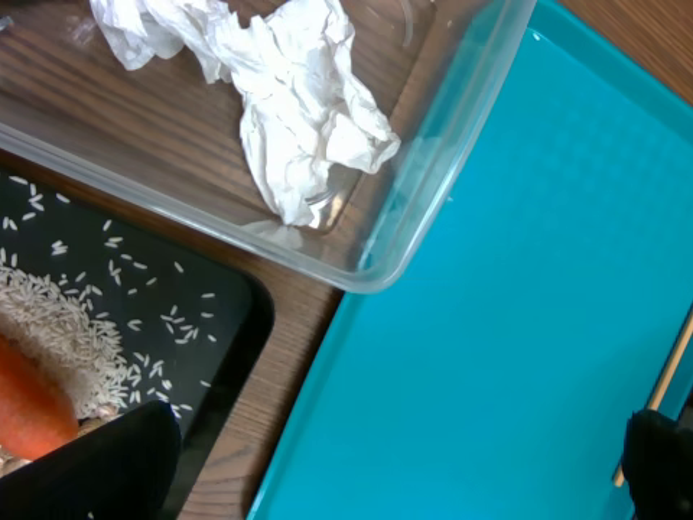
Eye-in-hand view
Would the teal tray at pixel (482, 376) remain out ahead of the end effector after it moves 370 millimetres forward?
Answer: Nope.
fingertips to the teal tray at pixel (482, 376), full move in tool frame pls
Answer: The gripper should go 57 millimetres right, 149 millimetres down and 194 millimetres forward.
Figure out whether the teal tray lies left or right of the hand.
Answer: I'd say right.
